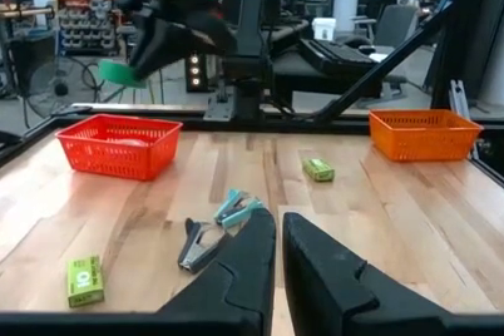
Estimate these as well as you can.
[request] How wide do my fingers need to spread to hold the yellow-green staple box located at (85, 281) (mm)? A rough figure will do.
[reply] 30
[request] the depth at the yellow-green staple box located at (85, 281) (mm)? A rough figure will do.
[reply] 341
